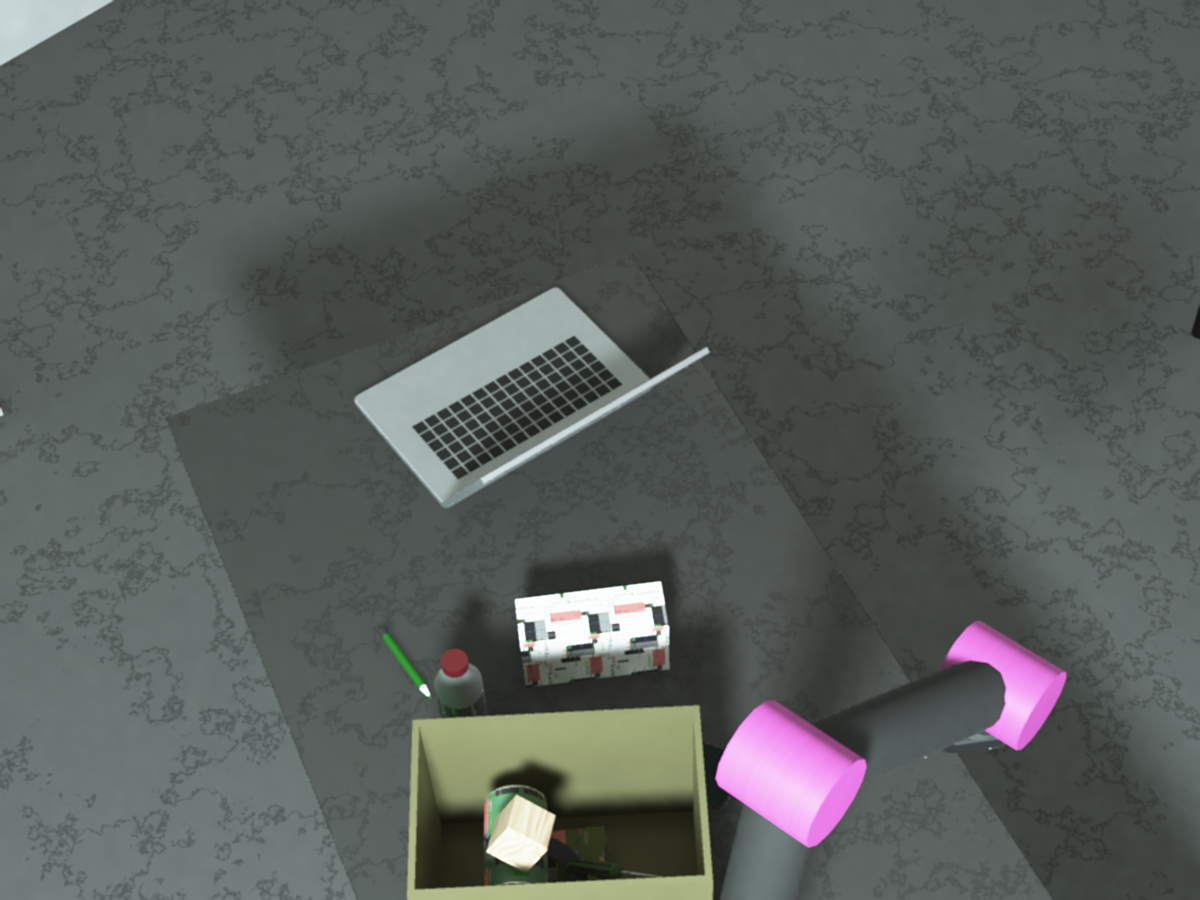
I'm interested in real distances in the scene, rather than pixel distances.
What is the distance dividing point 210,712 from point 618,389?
1.033 meters

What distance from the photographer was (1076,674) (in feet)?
10.248

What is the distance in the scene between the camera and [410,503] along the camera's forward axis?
8.050 ft

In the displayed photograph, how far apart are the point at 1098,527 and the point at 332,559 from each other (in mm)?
1502

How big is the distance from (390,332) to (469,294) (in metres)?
0.175

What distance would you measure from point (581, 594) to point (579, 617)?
3.2 cm

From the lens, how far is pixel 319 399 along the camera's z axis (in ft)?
8.434

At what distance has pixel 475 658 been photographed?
2.302m

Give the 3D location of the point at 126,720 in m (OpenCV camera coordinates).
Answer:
(-0.779, 0.445, 3.141)

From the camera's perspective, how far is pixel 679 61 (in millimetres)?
4125

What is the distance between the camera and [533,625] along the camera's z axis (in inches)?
87.25

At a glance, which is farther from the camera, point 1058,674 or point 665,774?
point 665,774

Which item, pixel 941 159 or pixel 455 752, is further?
pixel 941 159

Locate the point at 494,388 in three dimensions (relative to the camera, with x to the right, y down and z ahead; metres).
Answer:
(-0.141, -0.082, 2.553)

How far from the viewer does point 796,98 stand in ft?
13.238

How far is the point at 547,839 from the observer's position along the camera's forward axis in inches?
75.77

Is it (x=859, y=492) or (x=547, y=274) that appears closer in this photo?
(x=859, y=492)
